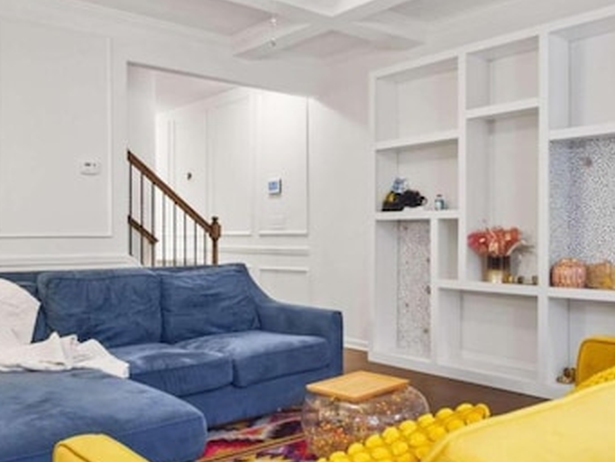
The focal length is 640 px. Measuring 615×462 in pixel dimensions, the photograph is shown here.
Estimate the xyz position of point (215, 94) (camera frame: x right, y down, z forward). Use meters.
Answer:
(-1.03, -1.51, 7.16)

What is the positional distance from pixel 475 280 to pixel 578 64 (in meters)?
1.57

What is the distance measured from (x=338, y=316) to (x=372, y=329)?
4.53ft

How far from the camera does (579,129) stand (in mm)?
4012

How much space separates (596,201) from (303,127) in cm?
290

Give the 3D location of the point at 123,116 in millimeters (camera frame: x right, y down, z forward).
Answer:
(-1369, -848, 4714)

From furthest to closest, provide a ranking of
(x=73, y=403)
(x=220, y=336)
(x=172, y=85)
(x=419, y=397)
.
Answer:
(x=172, y=85) > (x=220, y=336) > (x=419, y=397) > (x=73, y=403)

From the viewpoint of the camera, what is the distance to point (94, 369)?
2.73 meters

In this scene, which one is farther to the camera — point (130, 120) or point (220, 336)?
point (130, 120)

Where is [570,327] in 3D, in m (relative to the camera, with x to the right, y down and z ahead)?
(1.72, 0.64, 4.35)

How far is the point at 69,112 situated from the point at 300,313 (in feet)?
7.09

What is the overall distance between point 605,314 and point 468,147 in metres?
1.41

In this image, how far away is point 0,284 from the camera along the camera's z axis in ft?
10.1

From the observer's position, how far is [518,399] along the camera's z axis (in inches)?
163

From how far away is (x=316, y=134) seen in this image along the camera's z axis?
616cm

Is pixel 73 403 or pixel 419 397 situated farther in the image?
pixel 419 397

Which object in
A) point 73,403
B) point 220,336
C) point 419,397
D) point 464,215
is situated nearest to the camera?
point 73,403

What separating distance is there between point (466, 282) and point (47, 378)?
9.75ft

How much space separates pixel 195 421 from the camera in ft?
7.17

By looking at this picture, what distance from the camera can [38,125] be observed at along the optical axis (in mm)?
4276

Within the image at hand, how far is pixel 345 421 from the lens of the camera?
268 cm

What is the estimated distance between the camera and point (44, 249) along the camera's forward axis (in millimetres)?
4315

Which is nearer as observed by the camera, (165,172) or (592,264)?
(592,264)
